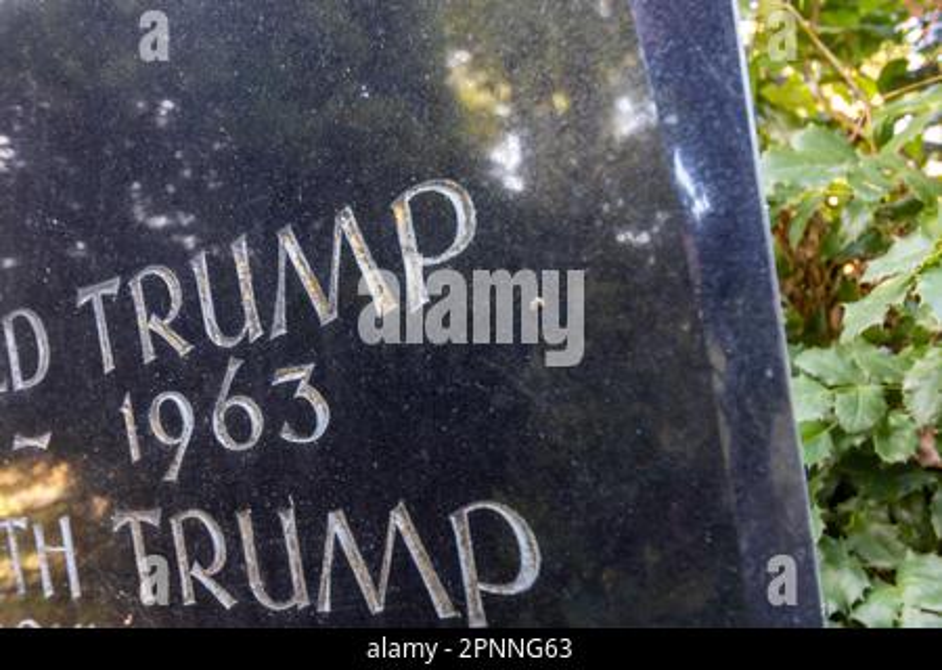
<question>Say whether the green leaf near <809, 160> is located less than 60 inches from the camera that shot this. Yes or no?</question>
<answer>yes</answer>
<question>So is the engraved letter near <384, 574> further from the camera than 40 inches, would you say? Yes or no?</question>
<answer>no</answer>
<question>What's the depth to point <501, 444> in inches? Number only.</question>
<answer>22.7</answer>
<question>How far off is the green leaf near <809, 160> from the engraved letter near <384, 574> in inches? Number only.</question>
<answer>10.6</answer>
